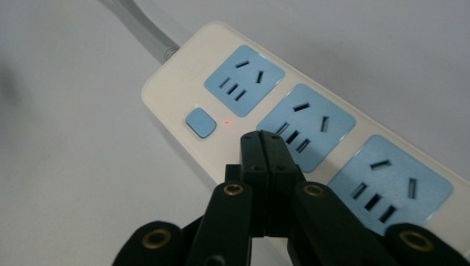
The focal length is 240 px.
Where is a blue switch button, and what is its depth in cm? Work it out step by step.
Location: (201, 122)
Opposite edges: (193, 129), (209, 114)
Size in the image = sqrt((209 - 193)^2 + (129 - 114)^2) = 22 px
Physical size ≈ 1.2 cm
Depth = focal length * physical size / size in the image = 240 * 1.2 / 22 = 13.1 cm
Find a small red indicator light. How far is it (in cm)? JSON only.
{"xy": [227, 121], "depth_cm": 12.4}
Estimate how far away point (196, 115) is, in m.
0.131
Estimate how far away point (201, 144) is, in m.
0.125
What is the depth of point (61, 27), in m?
0.245
